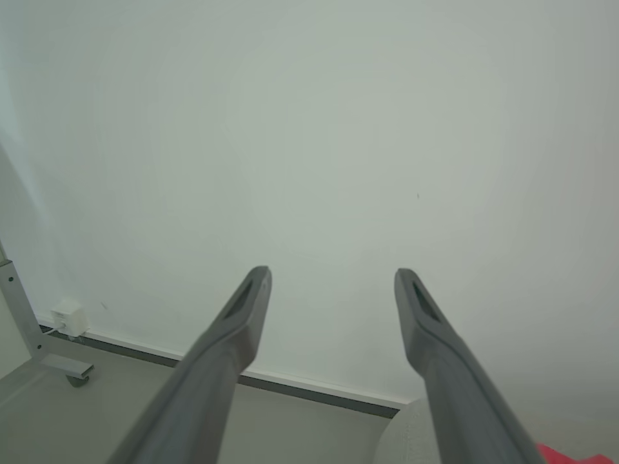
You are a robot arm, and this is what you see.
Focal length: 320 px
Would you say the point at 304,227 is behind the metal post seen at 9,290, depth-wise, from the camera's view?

No.

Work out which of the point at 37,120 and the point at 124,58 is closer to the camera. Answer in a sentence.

Of the point at 37,120 and the point at 124,58, nearest the camera position is the point at 124,58.

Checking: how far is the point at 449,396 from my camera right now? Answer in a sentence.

Along the camera's viewing axis, the point at 449,396 is 6.2 cm out.

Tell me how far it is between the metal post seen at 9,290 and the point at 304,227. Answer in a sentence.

The Euclidean distance from the metal post seen at 9,290 to the point at 304,227 measures 79.8 cm.

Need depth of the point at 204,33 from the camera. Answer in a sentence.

Relative to the camera, the point at 204,33 sits at a depth of 60.6 cm.

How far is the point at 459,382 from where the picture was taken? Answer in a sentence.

The camera sees the point at 459,382 at a depth of 6.4 cm.

